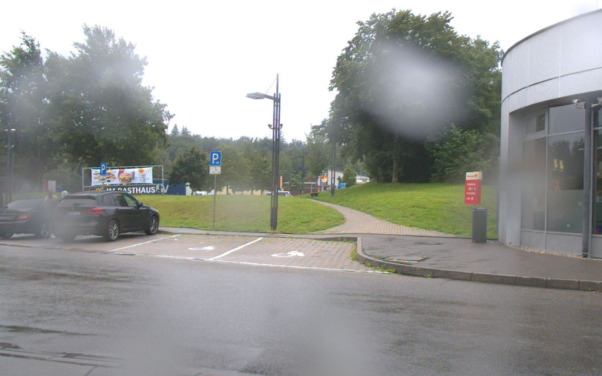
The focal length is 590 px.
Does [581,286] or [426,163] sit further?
[426,163]

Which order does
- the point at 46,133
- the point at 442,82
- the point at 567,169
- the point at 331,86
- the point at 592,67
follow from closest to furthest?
the point at 592,67 < the point at 567,169 < the point at 442,82 < the point at 331,86 < the point at 46,133

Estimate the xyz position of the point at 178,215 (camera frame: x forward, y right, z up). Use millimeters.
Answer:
(30021, -6151, -1319)

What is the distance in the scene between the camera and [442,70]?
41197 mm

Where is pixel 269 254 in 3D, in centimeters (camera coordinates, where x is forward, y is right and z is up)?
(1587, -85, -169)

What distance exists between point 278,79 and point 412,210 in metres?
9.18

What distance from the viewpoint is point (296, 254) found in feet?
51.6

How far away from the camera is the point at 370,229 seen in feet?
72.2

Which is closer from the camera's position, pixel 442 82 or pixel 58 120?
pixel 442 82

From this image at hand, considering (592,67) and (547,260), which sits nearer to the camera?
(547,260)

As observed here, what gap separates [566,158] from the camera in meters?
21.5

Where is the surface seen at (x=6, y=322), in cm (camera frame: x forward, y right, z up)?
(726, -354, -155)

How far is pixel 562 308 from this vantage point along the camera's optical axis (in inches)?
315

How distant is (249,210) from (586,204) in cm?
1712

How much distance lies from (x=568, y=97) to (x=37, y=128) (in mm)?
47894

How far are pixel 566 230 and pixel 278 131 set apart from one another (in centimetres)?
1207

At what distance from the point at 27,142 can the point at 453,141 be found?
3657 cm

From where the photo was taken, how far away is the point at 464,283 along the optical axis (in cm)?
1019

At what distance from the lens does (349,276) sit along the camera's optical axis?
11.2 metres

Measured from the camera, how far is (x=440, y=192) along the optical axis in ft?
114

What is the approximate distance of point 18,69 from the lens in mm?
52597

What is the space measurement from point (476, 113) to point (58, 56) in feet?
111

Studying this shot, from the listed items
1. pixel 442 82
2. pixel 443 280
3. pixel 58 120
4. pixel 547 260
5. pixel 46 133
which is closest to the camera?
pixel 443 280
